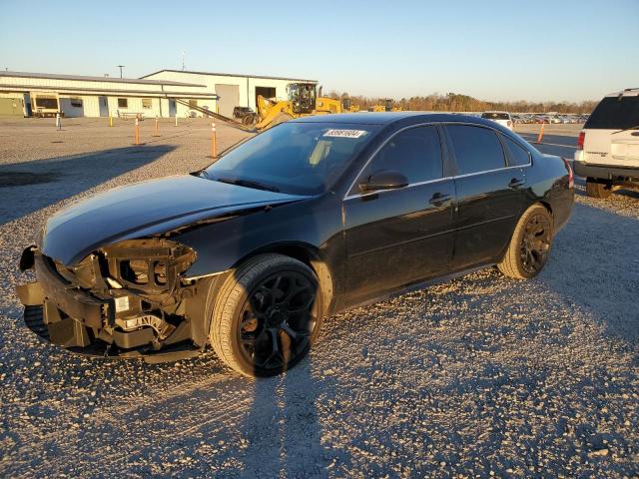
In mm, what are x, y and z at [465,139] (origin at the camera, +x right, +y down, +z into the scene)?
(1275, -875, 4230)

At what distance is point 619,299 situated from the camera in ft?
14.4

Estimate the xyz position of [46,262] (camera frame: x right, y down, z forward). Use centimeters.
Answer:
(-170, 15, 302)

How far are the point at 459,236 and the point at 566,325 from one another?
109 cm

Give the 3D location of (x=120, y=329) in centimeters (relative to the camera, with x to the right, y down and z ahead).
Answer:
(-113, 51, 276)

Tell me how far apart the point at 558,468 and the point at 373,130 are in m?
2.50

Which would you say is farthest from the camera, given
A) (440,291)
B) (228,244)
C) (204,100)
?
(204,100)

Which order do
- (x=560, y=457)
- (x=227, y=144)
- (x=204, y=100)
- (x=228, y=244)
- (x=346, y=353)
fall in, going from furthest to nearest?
(x=204, y=100)
(x=227, y=144)
(x=346, y=353)
(x=228, y=244)
(x=560, y=457)

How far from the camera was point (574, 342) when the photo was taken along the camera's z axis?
11.7 feet

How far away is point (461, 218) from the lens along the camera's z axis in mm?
4020

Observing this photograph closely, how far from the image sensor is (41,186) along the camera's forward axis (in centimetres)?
988

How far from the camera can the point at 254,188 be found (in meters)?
3.54

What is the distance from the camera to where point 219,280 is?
9.30ft

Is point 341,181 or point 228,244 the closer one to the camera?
point 228,244

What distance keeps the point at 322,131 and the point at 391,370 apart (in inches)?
79.6

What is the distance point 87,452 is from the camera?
2.34m

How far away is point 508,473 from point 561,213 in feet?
12.0

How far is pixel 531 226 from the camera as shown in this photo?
15.7ft

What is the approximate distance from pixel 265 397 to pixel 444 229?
1.98 meters

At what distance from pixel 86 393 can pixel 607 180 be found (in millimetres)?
9050

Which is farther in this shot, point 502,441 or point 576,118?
point 576,118

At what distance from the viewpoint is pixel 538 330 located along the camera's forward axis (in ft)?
12.4
